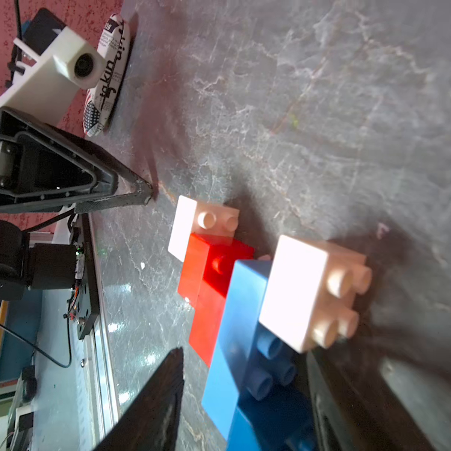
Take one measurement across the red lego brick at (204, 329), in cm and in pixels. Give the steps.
True span ≈ 3.3 cm
Edge pixels: (198, 354), (214, 288)
Span in the image = √((214 − 198)² + (354 − 288)²) = 68 px
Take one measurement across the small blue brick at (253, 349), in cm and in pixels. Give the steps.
True span ≈ 3.2 cm
Edge pixels: (216, 341), (291, 359)
Span in the image = √((291 − 216)² + (359 − 341)²) = 77 px
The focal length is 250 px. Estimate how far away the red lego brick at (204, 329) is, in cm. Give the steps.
Distance from the camera = focal length × true span / span in the image = 250 × 3.3 / 68 = 12.1 cm
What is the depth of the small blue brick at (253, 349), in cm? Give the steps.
Distance from the camera = focal length × true span / span in the image = 250 × 3.2 / 77 = 10.4 cm
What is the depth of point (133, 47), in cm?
34.9
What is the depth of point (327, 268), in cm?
7.9
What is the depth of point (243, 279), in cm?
10.2
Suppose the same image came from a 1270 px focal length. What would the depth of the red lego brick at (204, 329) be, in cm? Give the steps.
Distance from the camera = focal length × true span / span in the image = 1270 × 3.3 / 68 = 61.6 cm
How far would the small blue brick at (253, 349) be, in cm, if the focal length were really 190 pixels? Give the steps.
Distance from the camera = focal length × true span / span in the image = 190 × 3.2 / 77 = 7.9 cm
